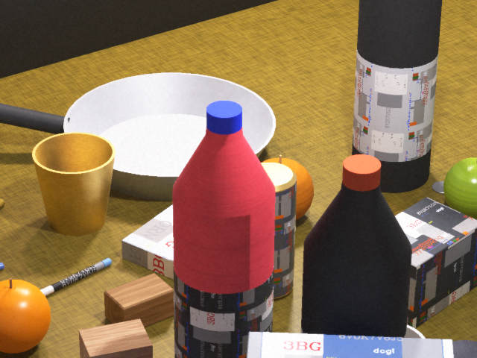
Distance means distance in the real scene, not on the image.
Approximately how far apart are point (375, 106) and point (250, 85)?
0.974 feet

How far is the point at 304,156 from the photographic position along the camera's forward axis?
2008 millimetres

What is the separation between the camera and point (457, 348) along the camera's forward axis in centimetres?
150.1

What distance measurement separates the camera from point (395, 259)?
1395mm

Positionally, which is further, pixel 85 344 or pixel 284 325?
pixel 284 325

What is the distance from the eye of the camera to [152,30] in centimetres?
226.8

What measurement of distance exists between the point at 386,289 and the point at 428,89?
1.754 ft

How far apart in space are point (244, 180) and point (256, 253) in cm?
6.9

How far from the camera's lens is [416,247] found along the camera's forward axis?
171.0 cm

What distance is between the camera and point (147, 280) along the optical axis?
1735 mm

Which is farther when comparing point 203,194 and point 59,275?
point 59,275

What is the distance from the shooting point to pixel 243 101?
80.74 inches

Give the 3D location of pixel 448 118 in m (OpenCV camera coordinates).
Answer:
(0.250, -0.072, 2.089)

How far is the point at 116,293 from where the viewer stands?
171.5 centimetres

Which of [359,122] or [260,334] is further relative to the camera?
[359,122]

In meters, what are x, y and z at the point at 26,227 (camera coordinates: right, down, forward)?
(-0.227, 0.052, 1.875)

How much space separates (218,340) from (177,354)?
6.0cm
